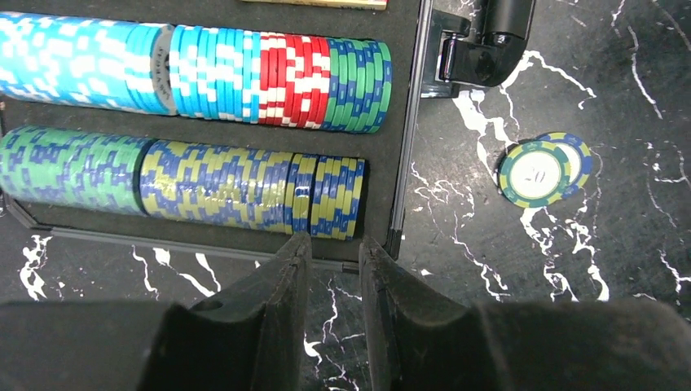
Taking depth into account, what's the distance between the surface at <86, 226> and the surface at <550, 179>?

25.7 centimeters

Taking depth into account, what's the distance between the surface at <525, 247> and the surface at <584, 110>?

8.6 centimeters

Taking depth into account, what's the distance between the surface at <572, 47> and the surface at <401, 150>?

12.0 centimeters

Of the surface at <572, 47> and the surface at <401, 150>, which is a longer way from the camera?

the surface at <572, 47>

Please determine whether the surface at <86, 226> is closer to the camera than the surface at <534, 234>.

yes

